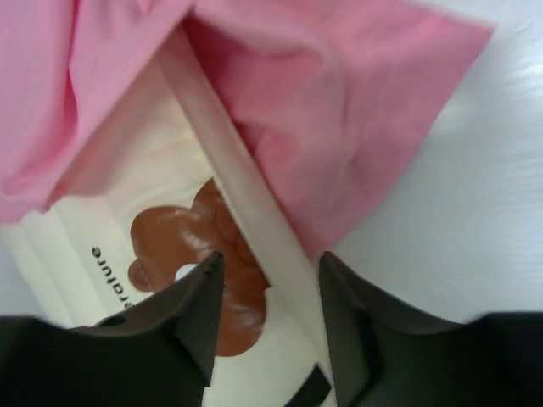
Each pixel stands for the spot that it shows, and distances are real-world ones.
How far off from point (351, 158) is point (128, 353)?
163 mm

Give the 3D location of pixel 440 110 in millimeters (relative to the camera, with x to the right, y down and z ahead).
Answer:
(85, -49, 171)

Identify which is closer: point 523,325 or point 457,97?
point 523,325

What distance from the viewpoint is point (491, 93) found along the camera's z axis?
0.161m

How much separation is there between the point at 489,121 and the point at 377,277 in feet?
0.362

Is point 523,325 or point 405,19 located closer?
point 523,325

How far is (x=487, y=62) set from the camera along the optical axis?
158 millimetres

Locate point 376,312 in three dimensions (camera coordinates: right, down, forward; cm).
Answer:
(2.4, 2.5, 7.9)

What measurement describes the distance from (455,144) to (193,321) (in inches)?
6.18

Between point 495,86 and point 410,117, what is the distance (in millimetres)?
40

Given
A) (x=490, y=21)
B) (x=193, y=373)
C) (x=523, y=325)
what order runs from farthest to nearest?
(x=490, y=21) > (x=193, y=373) > (x=523, y=325)

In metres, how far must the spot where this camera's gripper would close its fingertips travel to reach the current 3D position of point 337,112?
0.090

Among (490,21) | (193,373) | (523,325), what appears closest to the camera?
(523,325)

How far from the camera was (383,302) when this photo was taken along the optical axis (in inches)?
3.42

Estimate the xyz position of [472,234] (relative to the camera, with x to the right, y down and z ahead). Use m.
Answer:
(0.108, 0.016, 0.181)

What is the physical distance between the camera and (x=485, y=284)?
186 millimetres

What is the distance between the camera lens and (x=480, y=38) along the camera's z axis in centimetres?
15.5

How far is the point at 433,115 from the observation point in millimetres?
173

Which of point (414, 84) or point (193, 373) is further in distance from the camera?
point (414, 84)

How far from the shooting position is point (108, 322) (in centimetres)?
7.2

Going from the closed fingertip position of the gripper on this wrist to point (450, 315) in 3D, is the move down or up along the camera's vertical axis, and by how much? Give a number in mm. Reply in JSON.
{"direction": "down", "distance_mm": 43}

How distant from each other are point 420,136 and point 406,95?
2.3cm

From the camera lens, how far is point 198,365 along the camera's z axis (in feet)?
0.307

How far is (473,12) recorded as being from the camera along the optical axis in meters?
0.155

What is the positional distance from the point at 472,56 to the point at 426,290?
0.434 ft

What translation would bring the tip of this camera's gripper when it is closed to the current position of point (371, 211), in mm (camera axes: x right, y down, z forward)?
(60, -20, 54)

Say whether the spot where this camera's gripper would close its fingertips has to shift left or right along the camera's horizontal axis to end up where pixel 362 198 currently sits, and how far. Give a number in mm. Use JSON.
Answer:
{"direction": "right", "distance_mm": 54}
